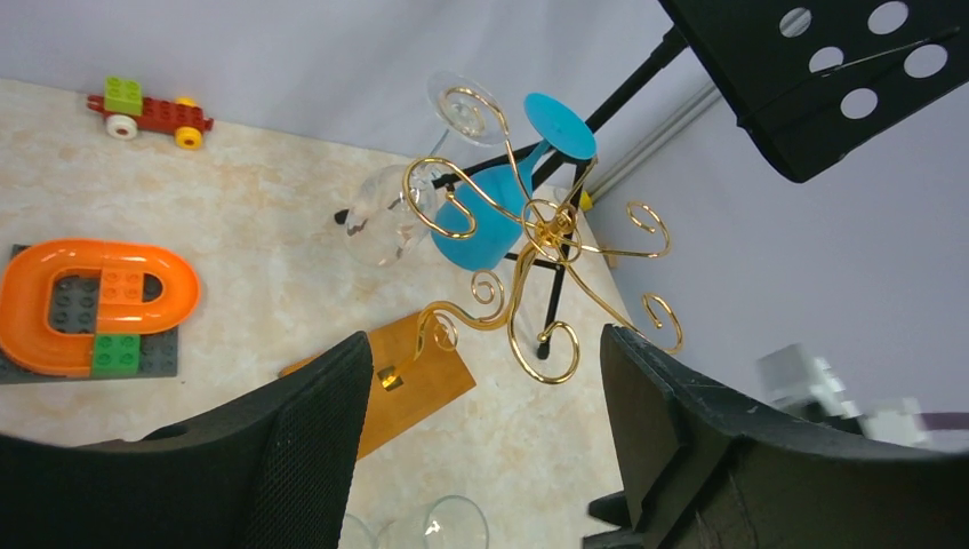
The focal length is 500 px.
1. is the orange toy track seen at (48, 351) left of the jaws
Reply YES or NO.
YES
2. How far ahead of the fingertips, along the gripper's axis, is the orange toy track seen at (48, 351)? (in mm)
About 127 mm
